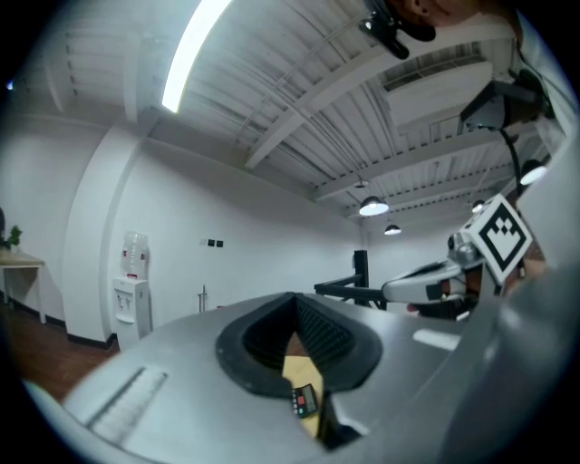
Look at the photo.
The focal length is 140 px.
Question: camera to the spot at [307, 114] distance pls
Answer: About 115.3 centimeters from the camera.

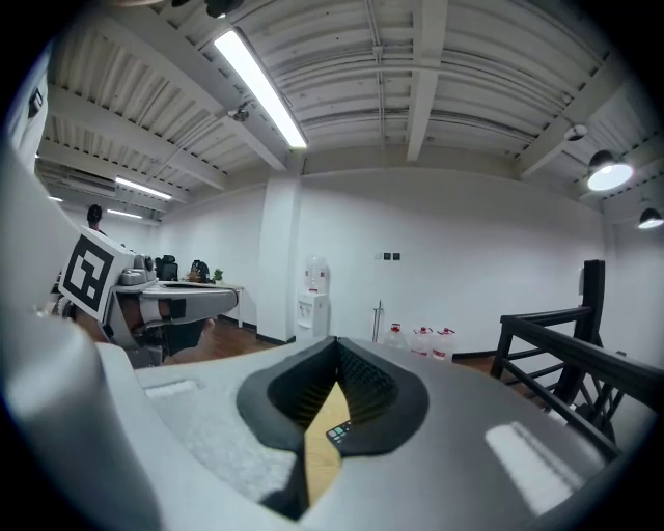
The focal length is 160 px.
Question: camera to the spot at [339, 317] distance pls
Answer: About 190.7 centimeters from the camera.

